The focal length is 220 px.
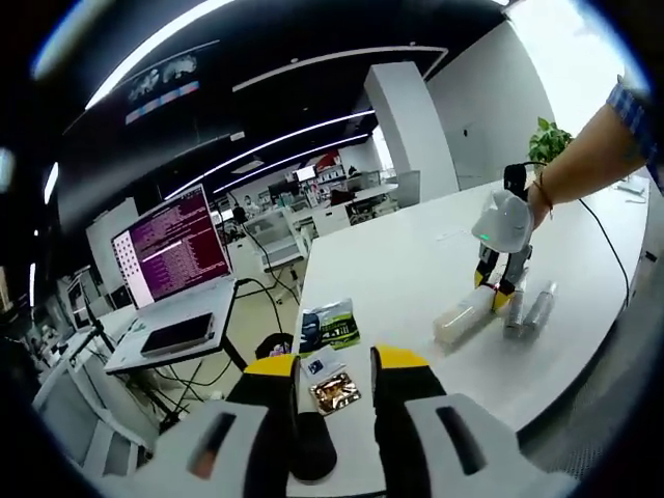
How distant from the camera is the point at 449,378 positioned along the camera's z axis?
22.3cm

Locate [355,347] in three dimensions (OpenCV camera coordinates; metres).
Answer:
(0.034, 0.169, 0.352)

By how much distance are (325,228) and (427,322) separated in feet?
7.58

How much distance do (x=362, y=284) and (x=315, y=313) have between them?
0.476 feet

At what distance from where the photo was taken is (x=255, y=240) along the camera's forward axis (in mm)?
1874

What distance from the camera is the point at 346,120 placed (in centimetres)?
479.8

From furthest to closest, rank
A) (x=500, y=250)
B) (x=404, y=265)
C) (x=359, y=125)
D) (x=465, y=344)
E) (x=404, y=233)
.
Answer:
(x=359, y=125), (x=404, y=233), (x=404, y=265), (x=465, y=344), (x=500, y=250)

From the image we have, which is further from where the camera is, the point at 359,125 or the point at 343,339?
the point at 359,125

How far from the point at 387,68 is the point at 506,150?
2146 mm

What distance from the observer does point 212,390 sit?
4.029 ft

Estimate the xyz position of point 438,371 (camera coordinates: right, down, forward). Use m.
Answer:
(0.140, 0.167, 0.241)

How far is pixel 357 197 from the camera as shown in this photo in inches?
103.86

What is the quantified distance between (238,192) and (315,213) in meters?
3.28

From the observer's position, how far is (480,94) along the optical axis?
208.4 cm

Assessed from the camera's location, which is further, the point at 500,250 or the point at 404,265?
the point at 404,265

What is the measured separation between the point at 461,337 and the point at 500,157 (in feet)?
10.98

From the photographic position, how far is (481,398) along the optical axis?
170mm

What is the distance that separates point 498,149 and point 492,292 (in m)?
3.29

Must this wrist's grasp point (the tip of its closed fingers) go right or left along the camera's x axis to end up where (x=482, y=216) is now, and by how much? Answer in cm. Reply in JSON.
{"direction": "right", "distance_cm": 18.5}

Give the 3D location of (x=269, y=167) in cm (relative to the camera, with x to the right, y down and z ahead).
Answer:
(-160.7, -198.0, 486.7)

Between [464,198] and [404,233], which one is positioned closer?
[404,233]

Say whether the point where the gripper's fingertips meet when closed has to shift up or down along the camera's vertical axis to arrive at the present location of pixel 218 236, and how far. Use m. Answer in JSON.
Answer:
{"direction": "up", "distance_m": 0.082}

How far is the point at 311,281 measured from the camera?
68.8cm

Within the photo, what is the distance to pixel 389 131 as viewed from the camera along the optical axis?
118.60 inches

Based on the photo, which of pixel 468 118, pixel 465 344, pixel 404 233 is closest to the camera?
pixel 465 344

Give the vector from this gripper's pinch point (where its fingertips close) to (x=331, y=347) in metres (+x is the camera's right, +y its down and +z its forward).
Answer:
(-0.005, 0.124, 0.241)

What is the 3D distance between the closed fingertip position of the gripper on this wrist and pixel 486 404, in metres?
0.22
